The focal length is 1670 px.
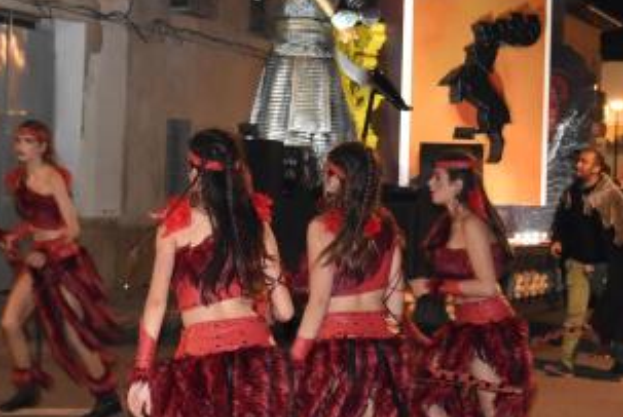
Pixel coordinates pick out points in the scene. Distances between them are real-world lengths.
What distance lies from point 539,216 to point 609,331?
270 cm

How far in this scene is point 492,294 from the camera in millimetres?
7885

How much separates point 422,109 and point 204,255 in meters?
9.68

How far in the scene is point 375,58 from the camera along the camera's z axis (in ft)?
47.4

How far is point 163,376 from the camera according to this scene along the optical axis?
618cm

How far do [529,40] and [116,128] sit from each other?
8.43 m

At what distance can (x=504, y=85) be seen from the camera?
1594cm

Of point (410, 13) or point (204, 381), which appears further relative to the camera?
point (410, 13)

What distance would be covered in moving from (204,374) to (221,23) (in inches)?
808

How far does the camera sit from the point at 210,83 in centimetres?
2607

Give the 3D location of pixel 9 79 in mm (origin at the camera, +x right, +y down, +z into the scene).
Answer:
(-3753, -1609, 20753)

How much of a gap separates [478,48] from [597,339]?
2.92 m

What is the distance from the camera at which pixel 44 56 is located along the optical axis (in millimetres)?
21600

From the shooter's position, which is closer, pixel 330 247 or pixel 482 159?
pixel 330 247

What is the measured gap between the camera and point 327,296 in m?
6.86

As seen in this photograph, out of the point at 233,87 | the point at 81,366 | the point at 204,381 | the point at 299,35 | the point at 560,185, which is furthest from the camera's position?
the point at 233,87

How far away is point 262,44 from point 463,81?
13098mm

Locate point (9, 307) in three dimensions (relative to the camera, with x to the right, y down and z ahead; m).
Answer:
(-1.89, 0.62, 10.51)

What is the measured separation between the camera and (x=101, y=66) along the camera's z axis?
2232 cm

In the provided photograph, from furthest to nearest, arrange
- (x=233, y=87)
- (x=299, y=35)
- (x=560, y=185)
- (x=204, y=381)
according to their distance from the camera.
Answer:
(x=233, y=87), (x=560, y=185), (x=299, y=35), (x=204, y=381)

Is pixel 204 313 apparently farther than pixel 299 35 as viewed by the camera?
No

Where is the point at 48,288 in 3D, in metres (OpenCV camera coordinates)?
(-1.65, 0.50, 10.52)

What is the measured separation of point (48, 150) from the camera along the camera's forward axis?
34.7ft
